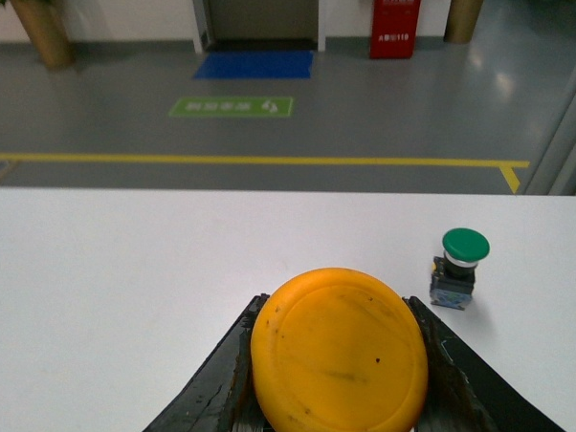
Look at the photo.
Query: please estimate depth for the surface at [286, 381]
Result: 7.0 cm
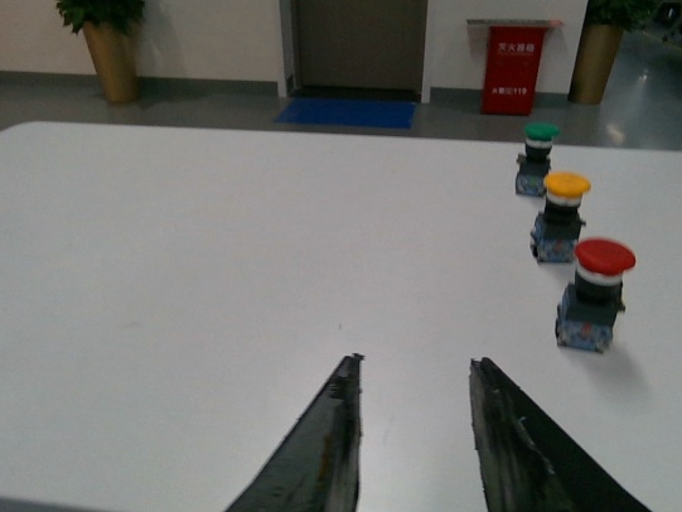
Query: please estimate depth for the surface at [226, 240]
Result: 49.1 cm
